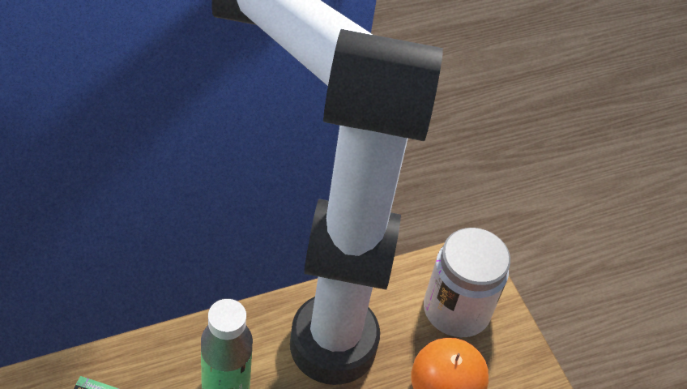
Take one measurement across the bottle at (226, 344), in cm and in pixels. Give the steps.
Physical size ≈ 4.1 cm
Edge pixels: (201, 344), (252, 344)
Size in the image = 252 − 201 = 51 px
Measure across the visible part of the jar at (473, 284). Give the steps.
Physical size ≈ 6.4 cm
Edge pixels: (433, 271), (501, 293)
Size in the image = √((501 − 433)² + (293 − 271)²) = 71 px
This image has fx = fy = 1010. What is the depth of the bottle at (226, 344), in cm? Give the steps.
Depth = focal length × physical size / size in the image = 1010 × 4.1 / 51 = 81.2 cm
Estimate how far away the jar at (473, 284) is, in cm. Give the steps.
Depth = focal length × physical size / size in the image = 1010 × 6.4 / 71 = 91.0 cm
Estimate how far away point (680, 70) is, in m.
2.11
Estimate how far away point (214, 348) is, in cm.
81.5
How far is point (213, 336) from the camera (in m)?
0.81
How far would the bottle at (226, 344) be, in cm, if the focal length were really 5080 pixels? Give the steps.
Depth = focal length × physical size / size in the image = 5080 × 4.1 / 51 = 408.4 cm
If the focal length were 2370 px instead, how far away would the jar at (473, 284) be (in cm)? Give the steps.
Depth = focal length × physical size / size in the image = 2370 × 6.4 / 71 = 213.6 cm
